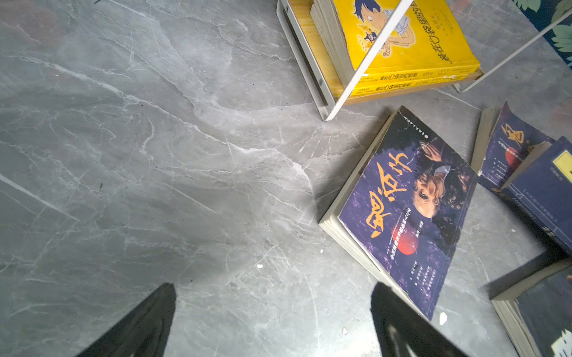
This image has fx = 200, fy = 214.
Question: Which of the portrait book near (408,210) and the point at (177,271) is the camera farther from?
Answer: The portrait book near (408,210)

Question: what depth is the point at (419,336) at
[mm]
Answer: Around 64 millimeters

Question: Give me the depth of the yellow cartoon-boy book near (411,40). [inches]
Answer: Around 10.6 inches

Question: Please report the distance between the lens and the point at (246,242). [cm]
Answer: Around 21.1 centimeters

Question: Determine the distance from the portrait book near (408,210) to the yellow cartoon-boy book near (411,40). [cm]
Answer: Around 21.5 centimeters

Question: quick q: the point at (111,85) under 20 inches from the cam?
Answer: Yes

